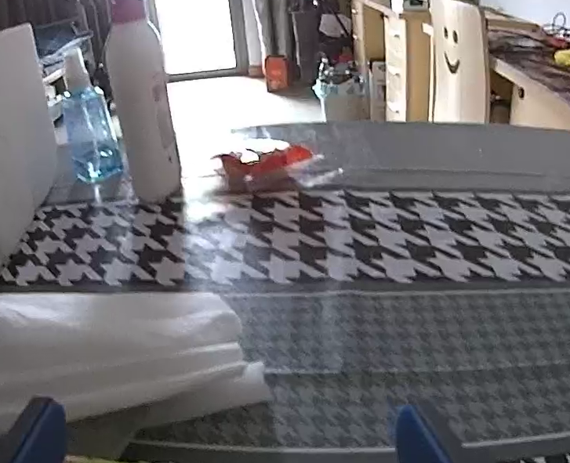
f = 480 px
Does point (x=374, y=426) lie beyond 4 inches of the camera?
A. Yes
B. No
A. Yes

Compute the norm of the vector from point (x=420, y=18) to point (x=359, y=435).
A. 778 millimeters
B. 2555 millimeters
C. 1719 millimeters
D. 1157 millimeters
C. 1719 millimeters

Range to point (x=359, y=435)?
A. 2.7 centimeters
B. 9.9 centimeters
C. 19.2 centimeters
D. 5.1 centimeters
C. 19.2 centimeters

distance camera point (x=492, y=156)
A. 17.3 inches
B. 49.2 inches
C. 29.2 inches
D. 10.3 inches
A. 17.3 inches

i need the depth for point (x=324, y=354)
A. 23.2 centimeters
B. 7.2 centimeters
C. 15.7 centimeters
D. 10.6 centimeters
A. 23.2 centimeters

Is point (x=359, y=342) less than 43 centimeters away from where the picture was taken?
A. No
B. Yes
B. Yes

